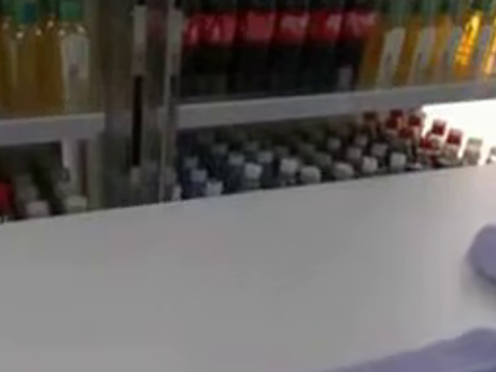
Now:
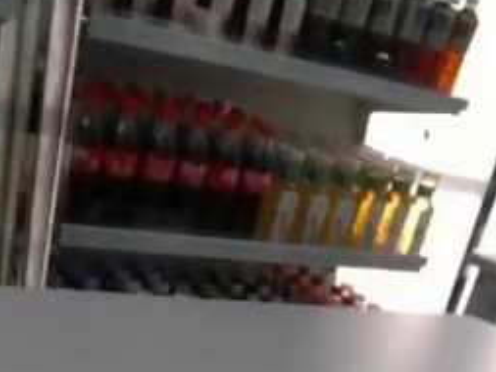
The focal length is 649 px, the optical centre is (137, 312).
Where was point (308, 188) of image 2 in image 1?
[414, 22]
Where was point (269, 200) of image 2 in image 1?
[373, 43]
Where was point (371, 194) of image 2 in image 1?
[478, 17]
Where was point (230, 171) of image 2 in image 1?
[333, 17]
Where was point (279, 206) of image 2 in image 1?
[384, 48]
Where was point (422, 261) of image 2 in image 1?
out of view
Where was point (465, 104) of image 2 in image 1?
out of view
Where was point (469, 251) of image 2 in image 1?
out of view
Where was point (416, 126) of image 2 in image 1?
out of view
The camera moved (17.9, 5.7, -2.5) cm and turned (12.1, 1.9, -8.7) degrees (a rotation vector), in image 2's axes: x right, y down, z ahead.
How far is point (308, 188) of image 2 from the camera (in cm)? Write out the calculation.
Match in image 1: (414, 22)
Lens distortion: small
Corrected for the turn = (414, 22) rotated by (-12.1, -1.9, 8.7) degrees = (401, 216)
Shift in x = 401 - 308 = 93 px
Pixels from centre = 401 - 137 = 264 px
Depth = (focal length * move right - pixels from centre * move ahead) / shift = (649 * 17.9 - 264 * (-2.5)) / 93 = (11617.1 - (-660)) / 93 = 12277.1 / 93 = 132.0 cm
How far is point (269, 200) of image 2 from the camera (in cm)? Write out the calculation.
Match in image 1: (373, 43)
Lens distortion: small
Corrected for the turn = (373, 43) rotated by (-12.1, -1.9, 8.7) degrees = (362, 228)
Shift in x = 362 - 269 = 93 px
Pixels from centre = 362 - 137 = 225 px
Depth = (focal length * move right - pixels from centre * move ahead) / shift = (649 * 17.9 - 225 * (-2.5)) / 93 = (11617.1 - (-562.5)) / 93 = 12179.6 / 93 = 131.0 cm
